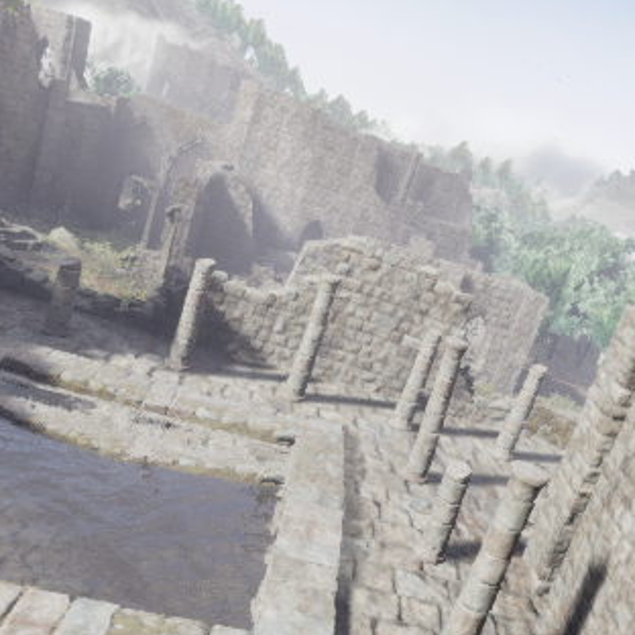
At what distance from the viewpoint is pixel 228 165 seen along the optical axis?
49019 mm

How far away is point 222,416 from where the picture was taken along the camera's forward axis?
1726 centimetres

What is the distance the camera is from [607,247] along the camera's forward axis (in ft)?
175

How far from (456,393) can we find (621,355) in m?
10.7

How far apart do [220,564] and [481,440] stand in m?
11.9

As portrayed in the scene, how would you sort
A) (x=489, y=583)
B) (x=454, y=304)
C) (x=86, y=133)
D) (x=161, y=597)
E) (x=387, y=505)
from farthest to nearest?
(x=86, y=133) → (x=454, y=304) → (x=387, y=505) → (x=161, y=597) → (x=489, y=583)

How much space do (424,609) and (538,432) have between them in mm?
12807

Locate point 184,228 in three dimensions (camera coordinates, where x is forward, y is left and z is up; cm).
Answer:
(3820, 687, 466)

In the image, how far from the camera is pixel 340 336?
2248 centimetres

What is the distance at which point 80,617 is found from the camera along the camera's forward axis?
945 cm

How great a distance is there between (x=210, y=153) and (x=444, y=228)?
1875 cm

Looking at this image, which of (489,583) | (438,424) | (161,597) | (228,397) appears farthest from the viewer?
(228,397)

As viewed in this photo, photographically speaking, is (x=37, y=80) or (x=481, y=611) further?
(x=37, y=80)

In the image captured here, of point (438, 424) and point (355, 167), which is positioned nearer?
point (438, 424)

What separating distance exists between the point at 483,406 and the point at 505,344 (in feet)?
41.8

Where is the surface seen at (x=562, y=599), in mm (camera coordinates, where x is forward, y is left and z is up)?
(12567, -5139, -5938)

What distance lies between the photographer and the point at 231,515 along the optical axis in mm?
13837

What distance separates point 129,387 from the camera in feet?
56.9

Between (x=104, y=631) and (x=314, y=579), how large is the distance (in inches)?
142

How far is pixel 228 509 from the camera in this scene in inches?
552

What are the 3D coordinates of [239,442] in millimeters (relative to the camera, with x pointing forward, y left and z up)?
(17187, 1875, -3274)

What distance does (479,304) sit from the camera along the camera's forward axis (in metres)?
34.2

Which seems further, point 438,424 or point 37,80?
point 37,80
